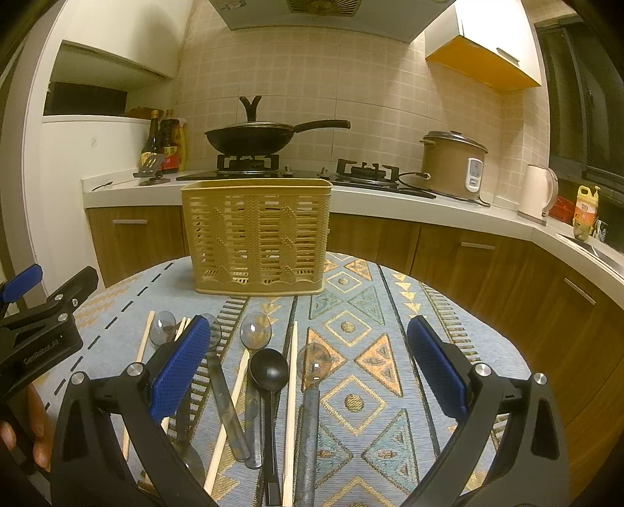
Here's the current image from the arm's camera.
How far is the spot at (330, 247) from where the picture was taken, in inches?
about 22.1 in
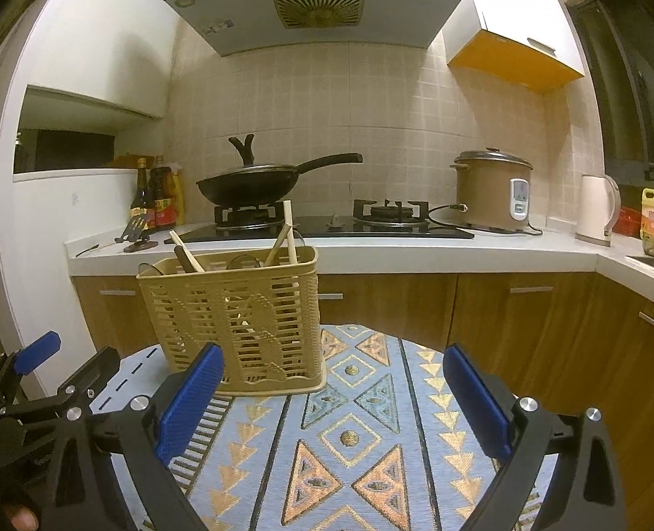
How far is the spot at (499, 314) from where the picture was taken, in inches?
about 20.0 in
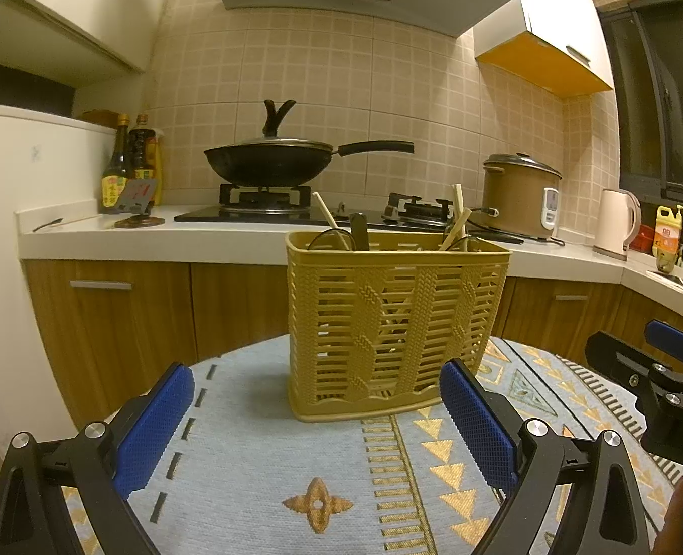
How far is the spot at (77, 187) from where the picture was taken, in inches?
about 20.8 in
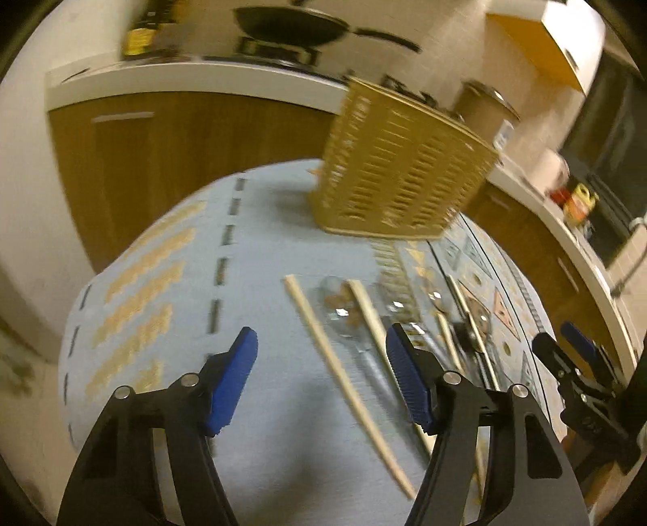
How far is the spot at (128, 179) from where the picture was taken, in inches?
about 14.5 in
